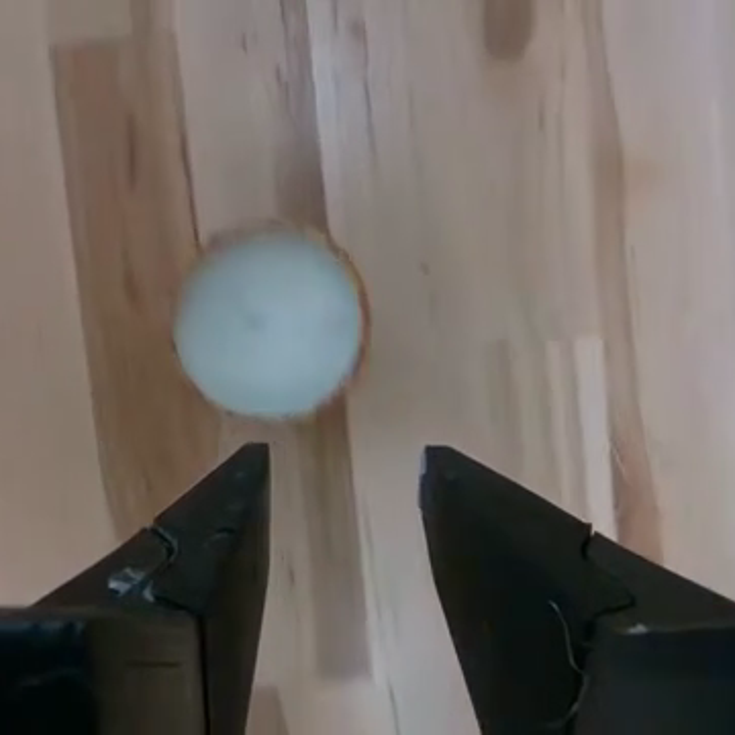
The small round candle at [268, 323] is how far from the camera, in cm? Depth: 19.4 cm.
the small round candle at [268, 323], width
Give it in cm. That'd be about 5.8 cm.
